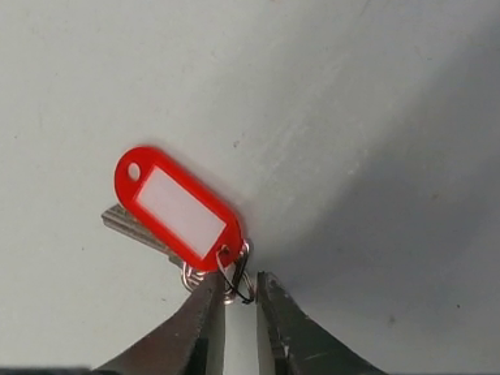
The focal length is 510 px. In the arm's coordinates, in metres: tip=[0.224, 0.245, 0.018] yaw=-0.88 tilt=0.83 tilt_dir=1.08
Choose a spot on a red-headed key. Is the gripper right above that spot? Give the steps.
Red-headed key: pixel (188, 216)
Where the gripper would land: (245, 280)
Gap right in the image ~ -0.018 m
Gap up in the image ~ 0.017 m
Image right, in the arm's axes = (cos(yaw), sin(yaw)) = (cos(-0.88), sin(-0.88)) = (0.637, -0.771)
Image up, in the arm's axes = (-sin(yaw), cos(yaw)) = (0.771, 0.637)
Move = gap right * image right + gap up * image up = -0.018 * (0.637, -0.771) + 0.017 * (0.771, 0.637) = (0.002, 0.025) m
New position = tip + move = (0.224, 0.245) + (0.002, 0.025) = (0.226, 0.270) m
Length of the move = sqrt(0.002**2 + 0.025**2) = 0.025 m
Lined up (within 0.02 m)? 0.025 >= 0.02, so no
